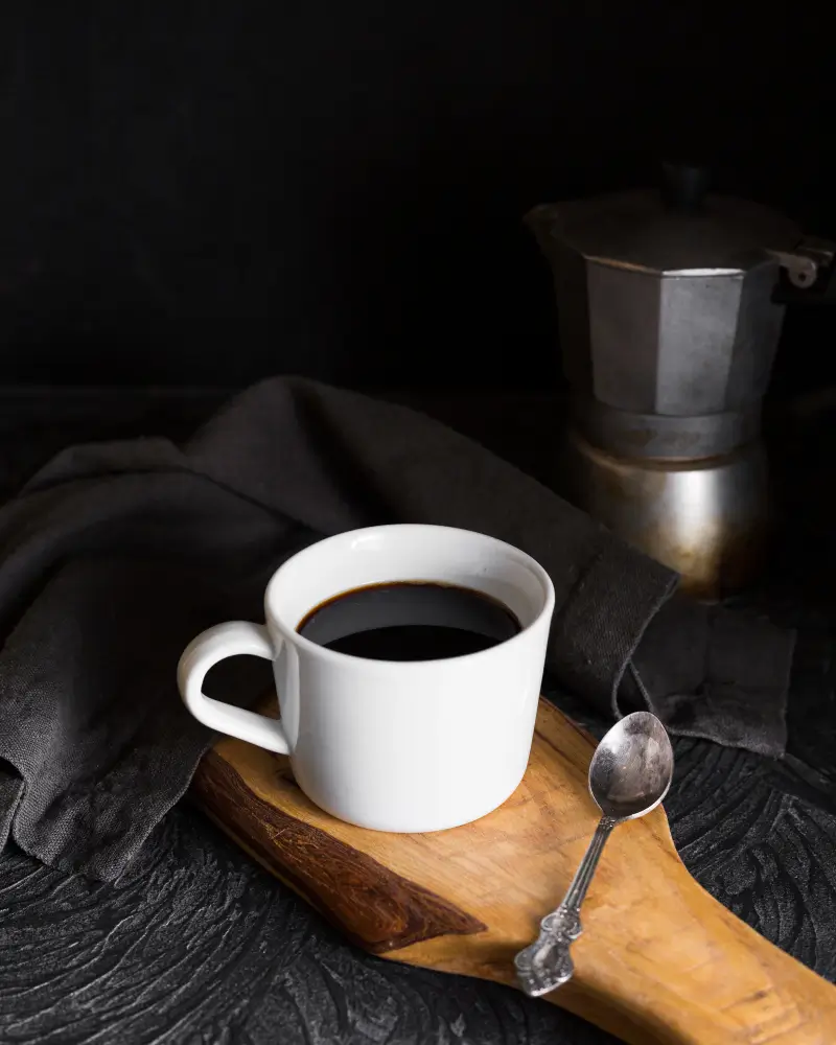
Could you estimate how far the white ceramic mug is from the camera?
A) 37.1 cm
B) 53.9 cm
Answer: B
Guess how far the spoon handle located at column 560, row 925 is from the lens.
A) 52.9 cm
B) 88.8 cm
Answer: A
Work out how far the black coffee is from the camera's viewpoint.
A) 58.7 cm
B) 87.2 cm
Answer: A
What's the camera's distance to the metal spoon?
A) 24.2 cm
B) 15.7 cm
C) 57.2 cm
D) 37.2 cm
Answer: C
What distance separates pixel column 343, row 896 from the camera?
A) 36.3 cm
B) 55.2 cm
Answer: B
